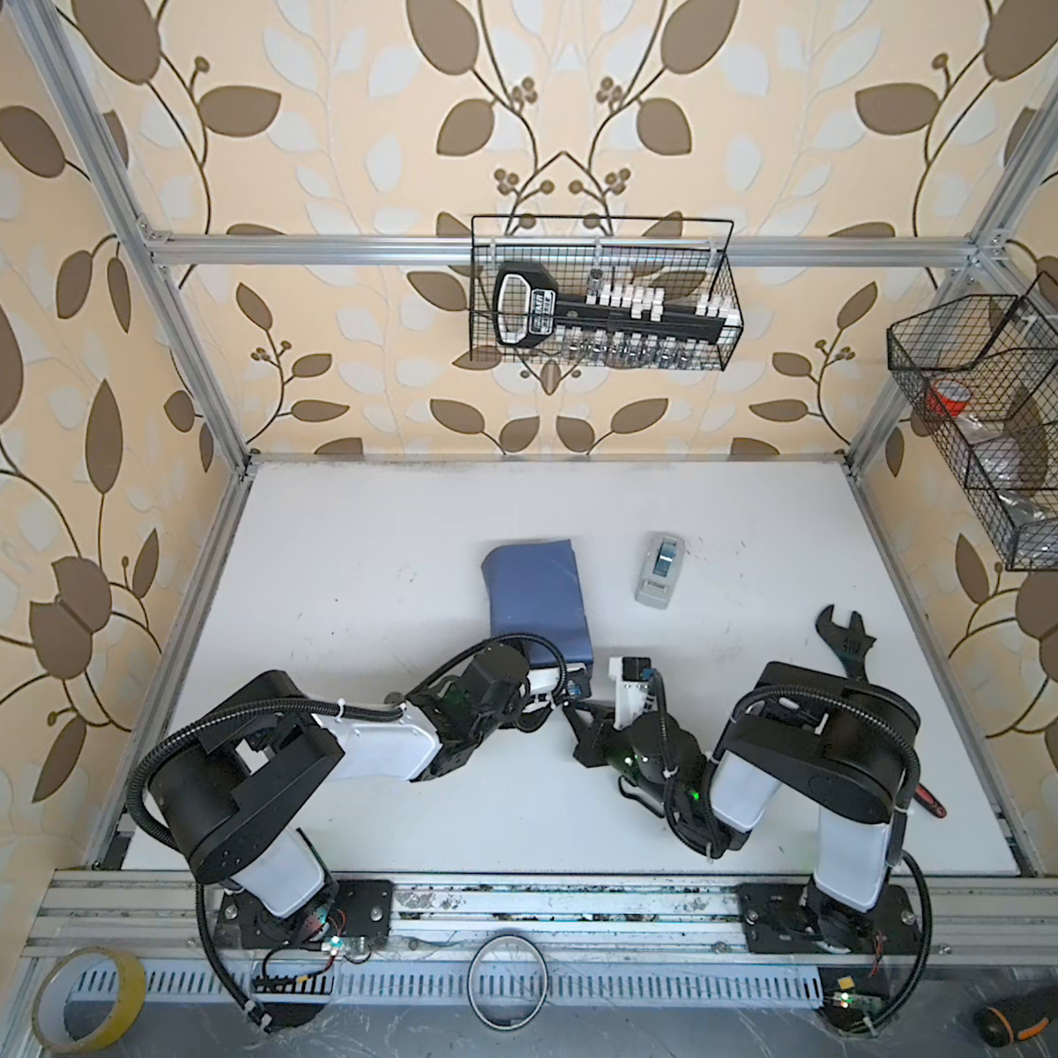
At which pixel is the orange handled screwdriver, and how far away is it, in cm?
(1007, 1022), 66.5 cm
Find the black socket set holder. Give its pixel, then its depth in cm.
(530, 311), 85.8 cm
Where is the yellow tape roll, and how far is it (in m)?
(131, 1000), 0.712 m
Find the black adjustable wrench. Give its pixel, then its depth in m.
(850, 644), 0.967 m
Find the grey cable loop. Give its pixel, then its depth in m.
(542, 1002), 0.702 m
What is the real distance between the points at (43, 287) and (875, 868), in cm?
107.1
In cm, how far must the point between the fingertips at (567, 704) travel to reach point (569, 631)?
10.2
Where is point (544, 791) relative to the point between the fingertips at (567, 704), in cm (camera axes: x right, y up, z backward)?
-3.5, -9.8, 5.5
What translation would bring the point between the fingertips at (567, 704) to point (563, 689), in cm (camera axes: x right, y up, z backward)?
-1.6, 5.5, 13.3
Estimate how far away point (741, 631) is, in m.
0.995
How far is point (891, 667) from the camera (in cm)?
95.2
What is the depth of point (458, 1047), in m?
0.683
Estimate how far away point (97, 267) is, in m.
0.860
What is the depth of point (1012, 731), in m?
0.892
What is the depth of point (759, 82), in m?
0.785
